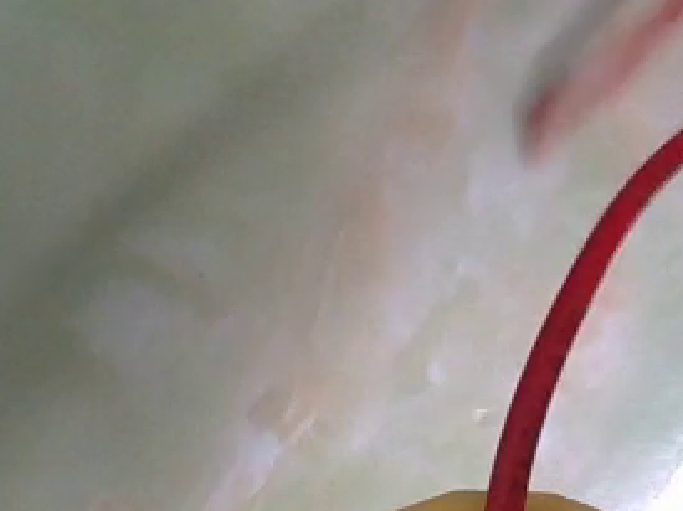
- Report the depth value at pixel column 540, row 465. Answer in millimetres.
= 157
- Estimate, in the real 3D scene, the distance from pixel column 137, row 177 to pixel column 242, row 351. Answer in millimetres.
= 31
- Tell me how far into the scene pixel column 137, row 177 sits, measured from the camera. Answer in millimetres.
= 152
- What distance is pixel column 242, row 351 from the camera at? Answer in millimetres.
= 155
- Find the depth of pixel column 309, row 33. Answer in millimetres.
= 151
